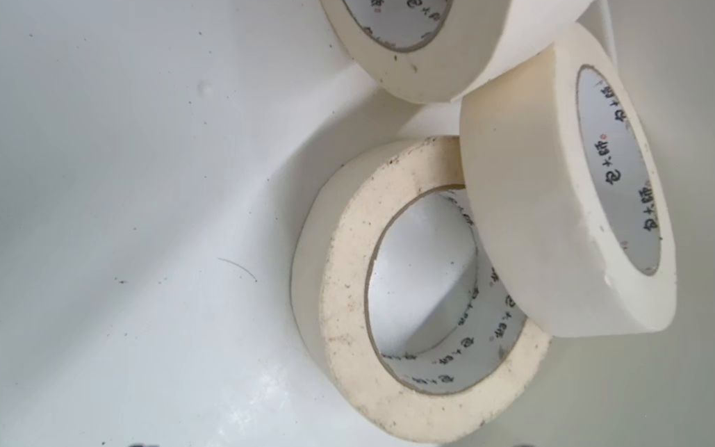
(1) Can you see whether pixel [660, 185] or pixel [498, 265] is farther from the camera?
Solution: pixel [660, 185]
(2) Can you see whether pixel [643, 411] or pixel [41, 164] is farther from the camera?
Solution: pixel [643, 411]
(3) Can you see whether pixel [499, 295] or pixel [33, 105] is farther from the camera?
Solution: pixel [499, 295]
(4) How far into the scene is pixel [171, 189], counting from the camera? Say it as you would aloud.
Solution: eighteen centimetres
